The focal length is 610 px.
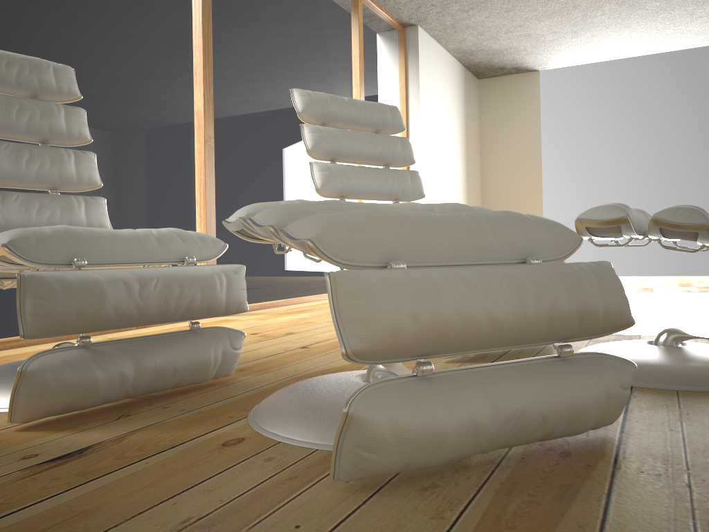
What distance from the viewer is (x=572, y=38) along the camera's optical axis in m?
6.21

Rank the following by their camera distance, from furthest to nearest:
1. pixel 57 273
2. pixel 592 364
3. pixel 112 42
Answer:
pixel 112 42 → pixel 57 273 → pixel 592 364

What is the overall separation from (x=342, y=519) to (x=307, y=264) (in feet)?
11.3

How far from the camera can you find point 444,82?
6.41m

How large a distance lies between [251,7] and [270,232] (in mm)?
3005

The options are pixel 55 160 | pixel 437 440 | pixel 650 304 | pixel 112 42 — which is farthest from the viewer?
pixel 650 304

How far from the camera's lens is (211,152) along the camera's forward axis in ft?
10.7

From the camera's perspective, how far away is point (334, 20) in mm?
4592

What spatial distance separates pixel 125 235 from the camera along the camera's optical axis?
1395 mm

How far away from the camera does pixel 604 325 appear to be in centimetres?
101

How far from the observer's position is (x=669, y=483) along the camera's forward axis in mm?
839

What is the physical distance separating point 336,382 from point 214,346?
15.2 inches

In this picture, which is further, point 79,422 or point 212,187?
point 212,187

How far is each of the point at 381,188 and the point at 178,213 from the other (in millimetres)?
1177

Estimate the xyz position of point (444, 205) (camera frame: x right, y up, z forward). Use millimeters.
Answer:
(182, 86, 1245)

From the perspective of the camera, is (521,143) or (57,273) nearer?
(57,273)

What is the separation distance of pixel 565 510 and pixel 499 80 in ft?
24.0

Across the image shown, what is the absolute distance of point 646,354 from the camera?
5.04 feet

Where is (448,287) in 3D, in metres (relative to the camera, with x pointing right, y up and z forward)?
(0.13, -0.06, 0.86)

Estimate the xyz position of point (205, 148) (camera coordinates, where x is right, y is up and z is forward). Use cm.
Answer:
(-78, 52, 322)

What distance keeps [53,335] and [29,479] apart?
1.11 feet

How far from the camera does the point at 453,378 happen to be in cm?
90
